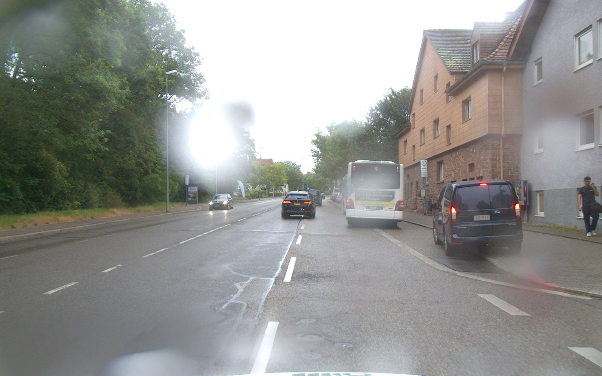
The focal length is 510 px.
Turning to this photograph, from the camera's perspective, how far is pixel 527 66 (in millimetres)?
22384

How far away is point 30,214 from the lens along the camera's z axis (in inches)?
977

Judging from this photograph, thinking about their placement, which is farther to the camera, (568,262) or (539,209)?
(539,209)

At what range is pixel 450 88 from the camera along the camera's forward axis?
1068 inches

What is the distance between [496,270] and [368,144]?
37.3 metres

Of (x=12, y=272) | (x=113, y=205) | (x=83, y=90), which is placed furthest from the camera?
(x=113, y=205)

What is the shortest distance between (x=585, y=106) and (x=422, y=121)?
18.5 meters

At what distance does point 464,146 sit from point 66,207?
23207 millimetres

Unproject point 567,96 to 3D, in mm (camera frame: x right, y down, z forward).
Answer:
(9817, -3168, 18986)

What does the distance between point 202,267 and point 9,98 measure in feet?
57.3

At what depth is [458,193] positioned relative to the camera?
40.5 feet

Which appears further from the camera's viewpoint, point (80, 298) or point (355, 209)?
point (355, 209)

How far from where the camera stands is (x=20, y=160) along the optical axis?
89.7ft

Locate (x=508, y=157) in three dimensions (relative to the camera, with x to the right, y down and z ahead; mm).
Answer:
(9151, -1188, 22928)

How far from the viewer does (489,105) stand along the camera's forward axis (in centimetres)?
2276

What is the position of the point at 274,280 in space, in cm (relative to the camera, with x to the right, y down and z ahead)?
(-55, 157, 868)

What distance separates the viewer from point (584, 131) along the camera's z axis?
60.1 ft

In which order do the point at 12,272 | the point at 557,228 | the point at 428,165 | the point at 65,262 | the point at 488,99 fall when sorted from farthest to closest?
1. the point at 428,165
2. the point at 488,99
3. the point at 557,228
4. the point at 65,262
5. the point at 12,272

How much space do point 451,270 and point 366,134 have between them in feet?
124

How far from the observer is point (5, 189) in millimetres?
24384

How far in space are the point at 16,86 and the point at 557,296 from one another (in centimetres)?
2572

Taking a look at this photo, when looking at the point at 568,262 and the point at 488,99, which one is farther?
the point at 488,99

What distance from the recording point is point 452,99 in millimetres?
28298
